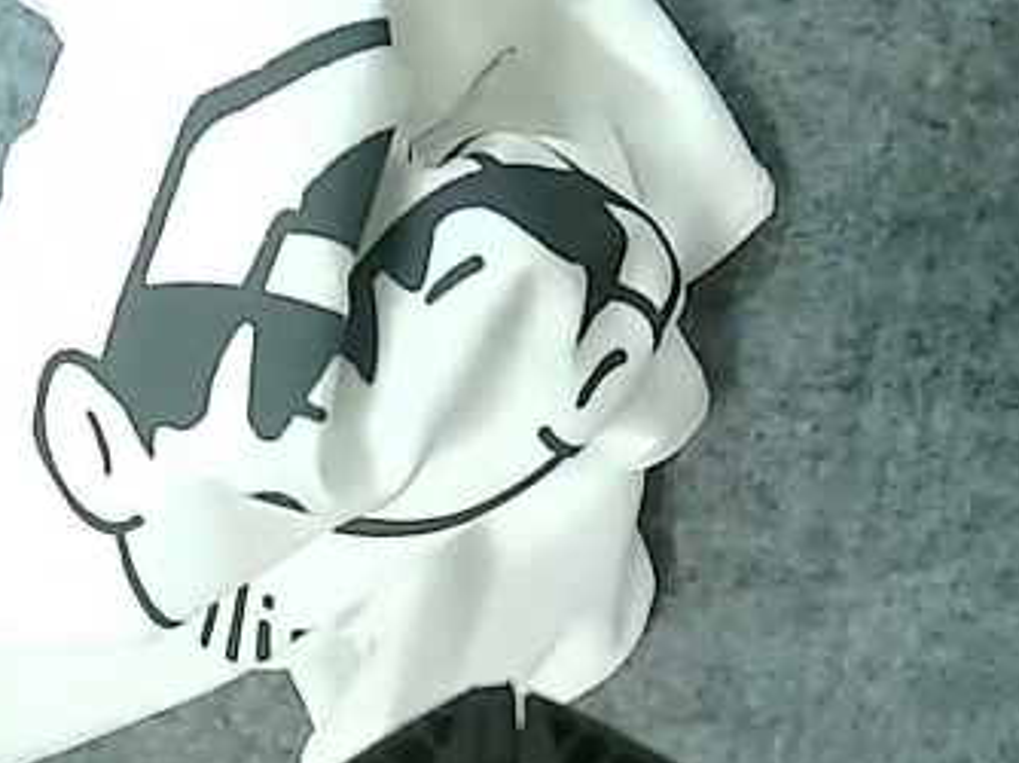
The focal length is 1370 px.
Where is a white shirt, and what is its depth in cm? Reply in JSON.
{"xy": [239, 242], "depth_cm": 17.9}
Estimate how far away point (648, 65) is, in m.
0.23
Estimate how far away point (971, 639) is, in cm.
25.2
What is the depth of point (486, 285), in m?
0.19
